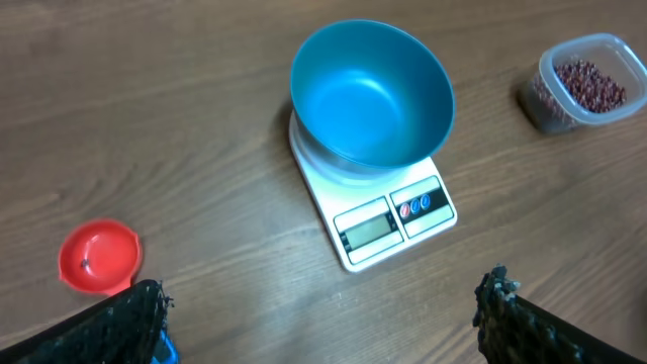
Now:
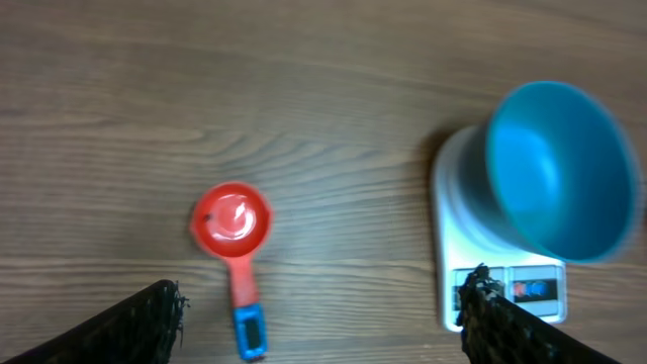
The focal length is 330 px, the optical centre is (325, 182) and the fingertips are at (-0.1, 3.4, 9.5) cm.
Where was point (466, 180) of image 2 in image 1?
[307, 138]
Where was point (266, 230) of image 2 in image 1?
[137, 253]
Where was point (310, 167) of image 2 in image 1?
[173, 182]
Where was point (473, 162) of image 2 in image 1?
[297, 121]
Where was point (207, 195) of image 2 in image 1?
[68, 244]
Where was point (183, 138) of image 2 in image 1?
[39, 204]
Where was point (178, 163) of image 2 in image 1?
[41, 228]
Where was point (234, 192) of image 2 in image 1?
[93, 232]
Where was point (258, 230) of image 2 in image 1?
[130, 256]
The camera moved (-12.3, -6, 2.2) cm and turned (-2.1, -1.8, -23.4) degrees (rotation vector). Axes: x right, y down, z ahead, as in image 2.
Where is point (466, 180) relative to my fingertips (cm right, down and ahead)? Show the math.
Match in image 1: (307, 138)
Lens distortion: small
Corrected for the turn = (307, 138) rotated by (2.1, 1.8, 23.4) degrees = (339, 125)
Disparity in x = 339 − 466 = -127 px
Pixels from centre = 339 − 325 = 14 px
Depth = (focal length × move right − pixels from centre × move ahead) / disparity = (330 × (-12.3) − 14 × 2.2) / (-127) = (-4059 − 30.8) / (-127) = -4089.8 / (-127) = 32.2 cm
Right of the camera = (x − centre x) × depth / focal length = (466 − 325) × 32.2 / 330 = 13.8 cm
Down from the camera = (y − centre y) × depth / focal length = (180 − 182) × 32.2 / 330 = -0.2 cm
Offset = (right, down, depth) − fingertips = (13.8, -0.2, 32.2) − (-0.1, 3.4, 9.5) = (13.9, -3.6, 22.7) cm
Between the fingers? no
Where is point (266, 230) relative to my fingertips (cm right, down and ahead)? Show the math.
Match in image 1: (137, 253)
Lens distortion: small
Corrected for the turn = (137, 253) rotated by (2.1, 1.8, 23.4) degrees = (141, 163)
Disparity in x = 141 − 266 = -125 px
Pixels from centre = 141 − 325 = -184 px
Depth = (focal length × move right − pixels from centre × move ahead) / disparity = (330 × (-12.3) − (-184) × 2.2) / (-125) = (-4059 − (-404.8)) / (-125) = -3654.2 / (-125) = 29.2 cm
Right of the camera = (x − centre x) × depth / focal length = (266 − 325) × 29.2 / 330 = -5.2 cm
Down from the camera = (y − centre y) × depth / focal length = (230 − 182) × 29.2 / 330 = 4.2 cm
Offset = (right, down, depth) − fingertips = (-5.2, 4.2, 29.2) − (-0.1, 3.4, 9.5) = (-5.1, 0.8, 19.7) cm
Between the fingers? no
